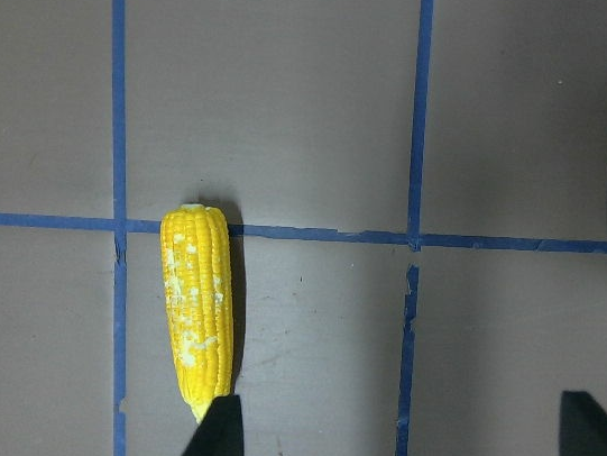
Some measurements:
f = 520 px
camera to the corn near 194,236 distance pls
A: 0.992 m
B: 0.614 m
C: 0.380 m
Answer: C: 0.380 m
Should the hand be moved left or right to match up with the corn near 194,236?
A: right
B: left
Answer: B: left
